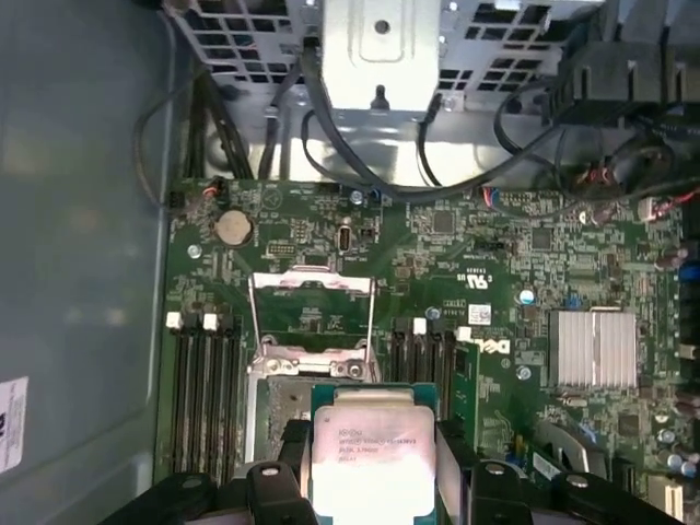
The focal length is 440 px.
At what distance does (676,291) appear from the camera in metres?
0.251

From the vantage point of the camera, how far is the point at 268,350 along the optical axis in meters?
0.239

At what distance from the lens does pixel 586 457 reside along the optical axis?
0.181 meters

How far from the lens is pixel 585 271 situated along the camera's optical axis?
0.830ft

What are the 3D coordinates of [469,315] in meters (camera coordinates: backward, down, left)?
(-0.252, 0.028, -0.071)

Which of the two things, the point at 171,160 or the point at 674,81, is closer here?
the point at 674,81

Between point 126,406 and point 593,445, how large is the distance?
0.733 feet

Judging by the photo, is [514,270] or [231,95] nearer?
[514,270]

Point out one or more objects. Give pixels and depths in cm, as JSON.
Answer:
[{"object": "finned heat sink", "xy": [591, 349], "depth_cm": 24.0}, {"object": "cpu cover", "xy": [335, 281], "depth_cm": 23.1}]

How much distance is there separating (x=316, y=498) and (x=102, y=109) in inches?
7.10

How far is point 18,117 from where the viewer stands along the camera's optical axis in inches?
5.27

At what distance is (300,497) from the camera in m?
0.095

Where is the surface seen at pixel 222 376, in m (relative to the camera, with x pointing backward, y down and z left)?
(-0.250, 0.063, 0.072)

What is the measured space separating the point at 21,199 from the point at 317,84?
11.9 centimetres

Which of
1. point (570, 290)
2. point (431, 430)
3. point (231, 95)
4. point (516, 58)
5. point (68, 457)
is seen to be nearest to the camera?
point (431, 430)

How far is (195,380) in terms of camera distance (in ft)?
0.815

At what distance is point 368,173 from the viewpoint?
0.716ft

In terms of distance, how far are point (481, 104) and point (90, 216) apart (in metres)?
0.231
